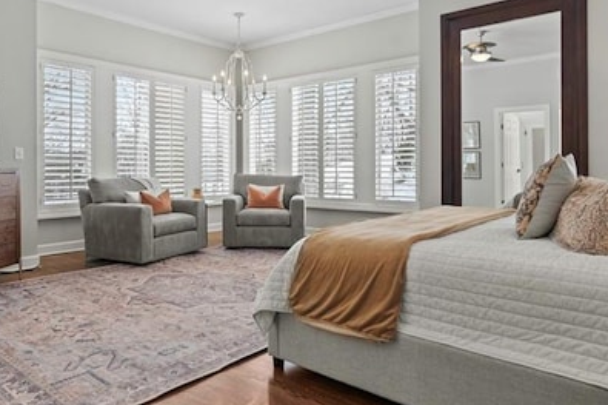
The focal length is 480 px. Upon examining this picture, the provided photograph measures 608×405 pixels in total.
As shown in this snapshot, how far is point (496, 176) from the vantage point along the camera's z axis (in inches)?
179

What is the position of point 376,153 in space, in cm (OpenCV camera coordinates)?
(92, -65, 615)

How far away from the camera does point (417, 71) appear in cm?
561

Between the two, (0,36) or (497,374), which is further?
(0,36)

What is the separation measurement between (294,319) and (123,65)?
187 inches

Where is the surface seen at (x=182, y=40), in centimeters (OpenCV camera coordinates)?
(-173, -230, 657)

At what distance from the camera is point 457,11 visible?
4626 millimetres

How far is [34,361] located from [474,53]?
4326 mm

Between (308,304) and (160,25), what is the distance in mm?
5226

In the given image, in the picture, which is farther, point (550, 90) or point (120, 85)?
point (120, 85)

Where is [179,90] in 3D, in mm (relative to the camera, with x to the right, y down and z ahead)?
(-1748, -1581, 6546)

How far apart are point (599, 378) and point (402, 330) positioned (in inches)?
26.2

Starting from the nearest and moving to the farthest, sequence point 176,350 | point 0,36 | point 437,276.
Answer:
point 437,276 → point 176,350 → point 0,36

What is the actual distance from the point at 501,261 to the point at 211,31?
18.7 ft

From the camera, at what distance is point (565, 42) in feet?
13.5

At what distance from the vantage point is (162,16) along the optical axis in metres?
5.79

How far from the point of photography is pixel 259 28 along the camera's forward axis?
642 centimetres

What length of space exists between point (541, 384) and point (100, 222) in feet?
14.0

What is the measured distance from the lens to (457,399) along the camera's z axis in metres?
1.86

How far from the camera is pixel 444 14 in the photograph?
15.5ft

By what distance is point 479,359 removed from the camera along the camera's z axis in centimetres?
180

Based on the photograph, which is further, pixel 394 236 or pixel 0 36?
pixel 0 36

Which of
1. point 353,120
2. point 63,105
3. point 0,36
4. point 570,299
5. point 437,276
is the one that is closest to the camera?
point 570,299
